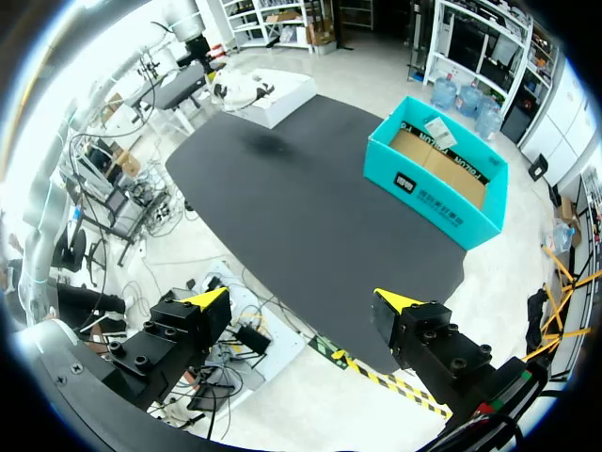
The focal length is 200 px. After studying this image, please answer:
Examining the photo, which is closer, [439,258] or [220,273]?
[439,258]

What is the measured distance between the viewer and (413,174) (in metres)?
0.41

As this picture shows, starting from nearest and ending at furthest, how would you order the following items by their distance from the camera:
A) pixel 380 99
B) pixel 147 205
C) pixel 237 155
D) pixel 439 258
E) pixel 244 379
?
pixel 439 258, pixel 237 155, pixel 244 379, pixel 147 205, pixel 380 99

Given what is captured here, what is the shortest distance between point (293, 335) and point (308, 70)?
3.19 m

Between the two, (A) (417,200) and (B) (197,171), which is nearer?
(A) (417,200)

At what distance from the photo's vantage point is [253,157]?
66.0 cm

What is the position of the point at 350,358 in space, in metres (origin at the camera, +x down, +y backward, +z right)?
(0.834, -0.988, 0.292)

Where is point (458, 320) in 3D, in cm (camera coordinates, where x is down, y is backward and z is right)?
(65.7, -89.7, 103.8)

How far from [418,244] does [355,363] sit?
0.95 m

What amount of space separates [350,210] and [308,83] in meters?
0.58

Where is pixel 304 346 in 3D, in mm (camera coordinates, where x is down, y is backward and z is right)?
(708, -982, 9)

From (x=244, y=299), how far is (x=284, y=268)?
2.538ft

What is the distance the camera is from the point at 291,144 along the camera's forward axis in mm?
656

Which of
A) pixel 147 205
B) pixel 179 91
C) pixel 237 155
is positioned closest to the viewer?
pixel 237 155

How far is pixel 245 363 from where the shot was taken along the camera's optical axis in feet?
2.88

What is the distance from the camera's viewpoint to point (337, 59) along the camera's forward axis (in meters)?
2.41

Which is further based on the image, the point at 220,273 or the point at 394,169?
the point at 220,273

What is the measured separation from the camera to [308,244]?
51.2 cm

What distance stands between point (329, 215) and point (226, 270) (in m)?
0.95

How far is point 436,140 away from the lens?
0.53 m

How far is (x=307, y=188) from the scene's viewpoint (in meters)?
0.58

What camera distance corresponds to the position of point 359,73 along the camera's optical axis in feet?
6.99

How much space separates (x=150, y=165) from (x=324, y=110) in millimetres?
2330
